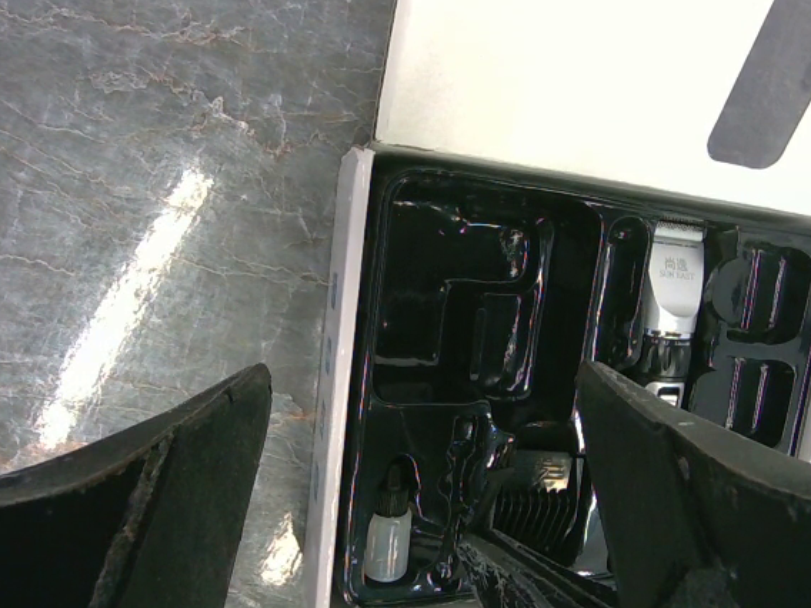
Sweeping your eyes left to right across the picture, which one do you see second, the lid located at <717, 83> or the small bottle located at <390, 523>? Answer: the lid
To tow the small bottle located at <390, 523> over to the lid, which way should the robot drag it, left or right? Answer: right
